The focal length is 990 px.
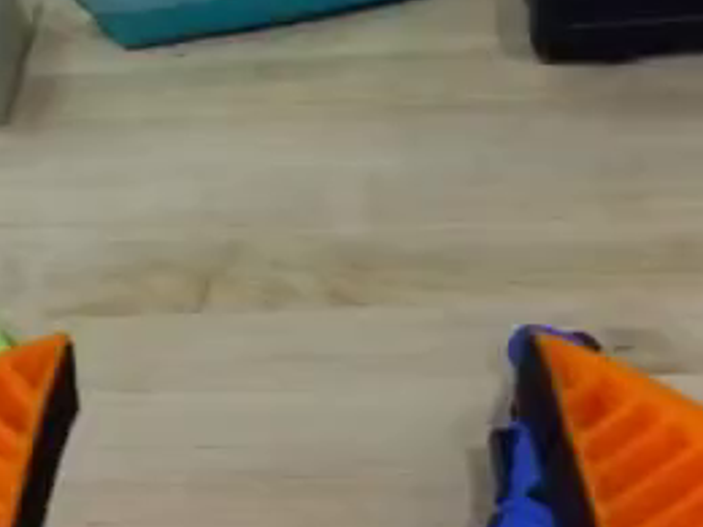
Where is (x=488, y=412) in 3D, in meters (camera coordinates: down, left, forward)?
(0.072, -0.066, 0.484)

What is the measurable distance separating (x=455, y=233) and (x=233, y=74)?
18.1 centimetres

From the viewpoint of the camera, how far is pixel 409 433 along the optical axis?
0.479 m

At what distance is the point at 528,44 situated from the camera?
2.023 feet

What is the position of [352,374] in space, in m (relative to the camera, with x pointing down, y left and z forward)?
(0.056, 0.000, 0.498)

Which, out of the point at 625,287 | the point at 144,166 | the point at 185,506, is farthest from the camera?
the point at 144,166

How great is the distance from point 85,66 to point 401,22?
20.3 centimetres

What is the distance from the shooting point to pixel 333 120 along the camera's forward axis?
592mm

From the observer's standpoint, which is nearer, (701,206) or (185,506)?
(185,506)

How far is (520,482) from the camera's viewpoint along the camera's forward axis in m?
0.425

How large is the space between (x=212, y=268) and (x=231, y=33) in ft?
0.590

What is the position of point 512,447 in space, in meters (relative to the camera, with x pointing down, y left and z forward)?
(0.081, -0.070, 0.439)

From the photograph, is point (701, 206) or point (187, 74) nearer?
point (701, 206)

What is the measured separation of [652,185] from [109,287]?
0.990 feet

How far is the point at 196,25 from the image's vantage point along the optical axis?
626mm

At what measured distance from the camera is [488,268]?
529 mm

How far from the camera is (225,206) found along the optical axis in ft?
1.840

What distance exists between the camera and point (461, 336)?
1.663 feet

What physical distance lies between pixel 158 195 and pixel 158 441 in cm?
15.4

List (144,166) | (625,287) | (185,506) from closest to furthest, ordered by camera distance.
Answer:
(185,506), (625,287), (144,166)

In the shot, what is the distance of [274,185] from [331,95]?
0.073m

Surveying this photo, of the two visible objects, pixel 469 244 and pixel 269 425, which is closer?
pixel 269 425

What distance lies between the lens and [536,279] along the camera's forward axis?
524 millimetres
